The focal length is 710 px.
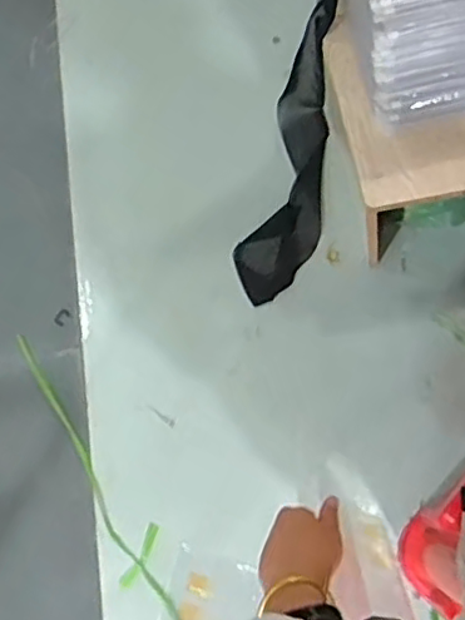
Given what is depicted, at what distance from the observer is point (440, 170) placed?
0.905 metres

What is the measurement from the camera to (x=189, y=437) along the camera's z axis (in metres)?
1.222

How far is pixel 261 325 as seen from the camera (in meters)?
1.217

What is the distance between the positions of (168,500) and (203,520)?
6.4 cm

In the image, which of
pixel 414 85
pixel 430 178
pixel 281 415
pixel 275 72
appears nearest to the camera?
pixel 414 85

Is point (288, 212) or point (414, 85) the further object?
point (288, 212)

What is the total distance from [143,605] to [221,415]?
0.986 feet

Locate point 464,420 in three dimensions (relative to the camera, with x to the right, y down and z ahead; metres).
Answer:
(0.357, 0.164, 1.136)

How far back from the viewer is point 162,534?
1.205 m

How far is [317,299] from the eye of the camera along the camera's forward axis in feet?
4.010

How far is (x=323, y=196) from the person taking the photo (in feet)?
4.154

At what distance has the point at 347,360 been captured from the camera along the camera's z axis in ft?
3.913

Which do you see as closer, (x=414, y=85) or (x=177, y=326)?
(x=414, y=85)

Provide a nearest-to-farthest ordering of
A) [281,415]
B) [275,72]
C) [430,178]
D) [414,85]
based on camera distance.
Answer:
1. [414,85]
2. [430,178]
3. [281,415]
4. [275,72]

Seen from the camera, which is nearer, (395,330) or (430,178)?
(430,178)

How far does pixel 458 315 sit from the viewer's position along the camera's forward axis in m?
1.183

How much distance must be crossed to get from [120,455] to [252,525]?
9.48 inches

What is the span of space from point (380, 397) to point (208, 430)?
28.3cm

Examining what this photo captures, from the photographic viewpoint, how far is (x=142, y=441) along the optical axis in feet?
4.051

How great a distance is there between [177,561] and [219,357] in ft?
1.028

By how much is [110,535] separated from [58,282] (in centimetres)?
43.3

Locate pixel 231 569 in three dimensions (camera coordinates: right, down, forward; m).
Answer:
(0.000, 0.387, 1.177)

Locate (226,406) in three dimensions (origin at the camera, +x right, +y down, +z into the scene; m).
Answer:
(-0.009, 0.152, 1.214)
